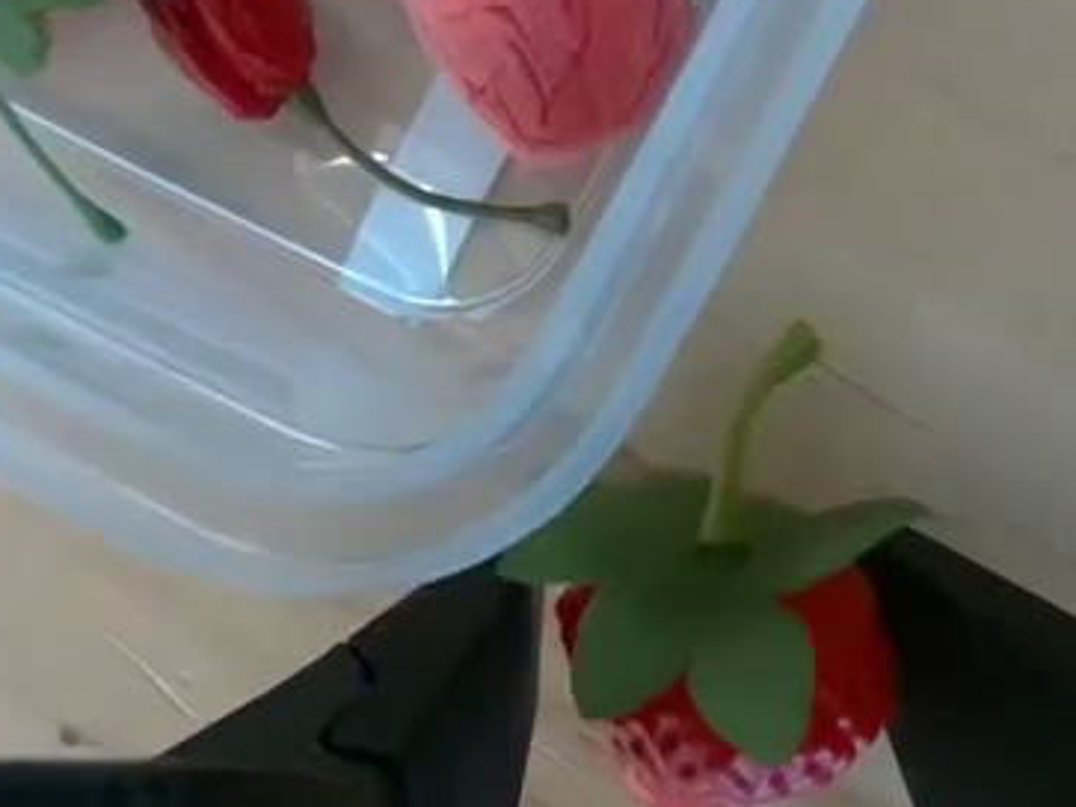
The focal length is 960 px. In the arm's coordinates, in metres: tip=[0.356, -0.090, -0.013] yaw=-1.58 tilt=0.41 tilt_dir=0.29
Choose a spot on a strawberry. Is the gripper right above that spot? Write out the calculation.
Strawberry: at (721, 666)
Going straight down, the gripper lands at: (721, 574)
Offset right in the image: about 0.001 m
Offset up in the image: about -0.006 m
Image right, in the arm's axes = (cos(yaw), sin(yaw)) = (cos(-1.58), sin(-1.58)) = (-0.009, -1.000)
Image up, in the arm's axes = (-sin(yaw), cos(yaw)) = (1.000, -0.009)
Move = offset right * image right + offset up * image up = 0.001 * (-0.009, -1.000) + (-0.006) * (1.000, -0.009) = (-0.006, -0.001) m
New position = tip + move = (0.356, -0.090) + (-0.006, -0.001) = (0.350, -0.091) m
Distance to move = sqrt((-0.006)^2 + (-0.001)^2) = 0.006 m
Lined up (within 0.02 m)? 0.006 < 0.02, so yes
